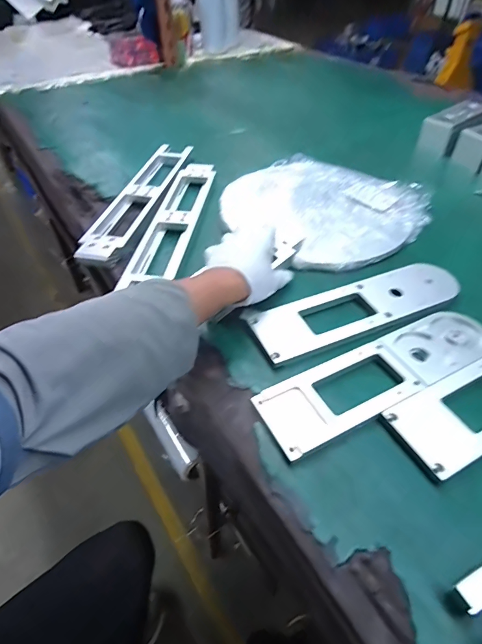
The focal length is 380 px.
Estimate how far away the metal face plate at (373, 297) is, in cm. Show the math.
Edges: (256, 338), (458, 281)
Real span: about 28.1 cm
Span in the image = sqrt((458 - 256)^2 + (338 - 281)^2) = 210 px
Distance from the camera = focal length * real span / span in the image = 380 * 28.1 / 210 = 50.8 cm
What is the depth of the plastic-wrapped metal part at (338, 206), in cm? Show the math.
Edges: (224, 190), (415, 240)
Real span: about 35.9 cm
Span in the image = sqrt((415 - 224)^2 + (240 - 190)^2) = 197 px
Distance from the camera = focal length * real span / span in the image = 380 * 35.9 / 197 = 69.2 cm
